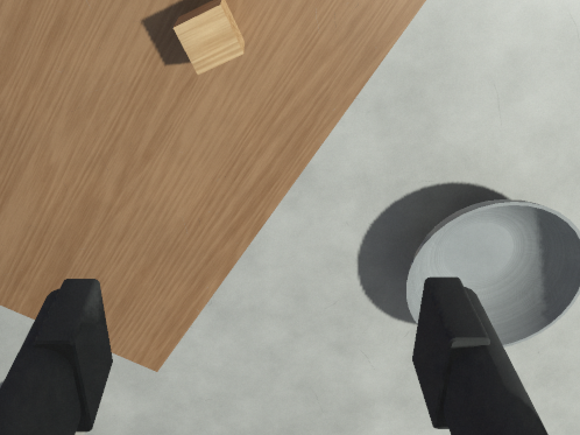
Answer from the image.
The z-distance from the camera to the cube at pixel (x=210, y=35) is 40.1 cm.
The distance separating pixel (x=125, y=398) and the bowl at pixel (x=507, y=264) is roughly 40.1 cm.
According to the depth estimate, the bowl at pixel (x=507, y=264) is 54.9 cm from the camera.
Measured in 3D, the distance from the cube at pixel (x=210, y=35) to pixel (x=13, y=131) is 18.4 cm.
